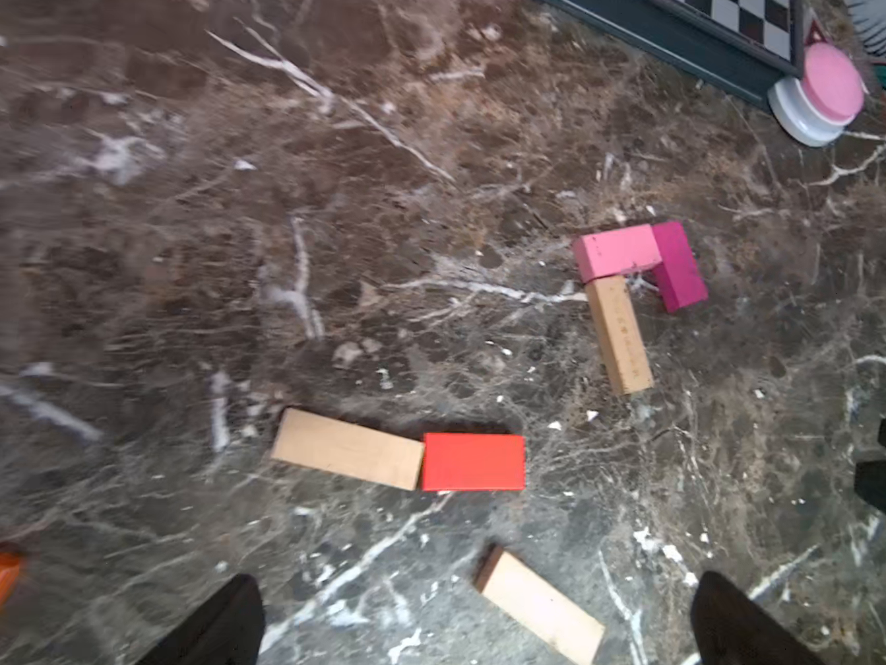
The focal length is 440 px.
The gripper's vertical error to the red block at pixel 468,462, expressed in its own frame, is 81 mm down.
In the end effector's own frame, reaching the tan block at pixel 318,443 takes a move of 80 mm left, 60 mm down and 123 mm forward.
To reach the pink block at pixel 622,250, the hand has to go right.
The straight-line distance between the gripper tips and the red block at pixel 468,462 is 157 mm.
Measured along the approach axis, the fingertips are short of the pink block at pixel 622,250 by 247 mm.
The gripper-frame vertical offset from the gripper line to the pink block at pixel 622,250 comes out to 2 mm up.
